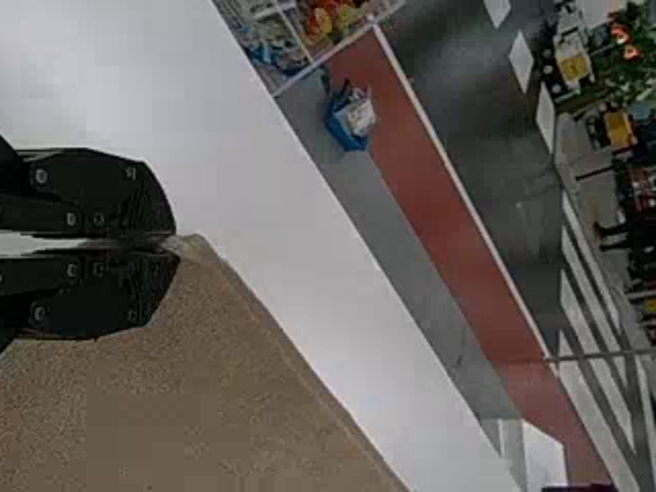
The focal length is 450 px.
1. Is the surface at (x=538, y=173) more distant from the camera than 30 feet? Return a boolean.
false
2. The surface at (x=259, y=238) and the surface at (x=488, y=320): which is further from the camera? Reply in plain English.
That would be the surface at (x=488, y=320).
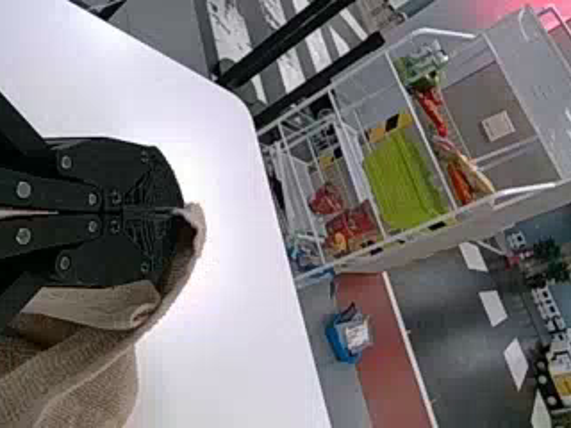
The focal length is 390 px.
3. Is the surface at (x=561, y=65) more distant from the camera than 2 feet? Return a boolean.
true
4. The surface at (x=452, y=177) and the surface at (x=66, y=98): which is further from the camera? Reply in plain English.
That would be the surface at (x=452, y=177).
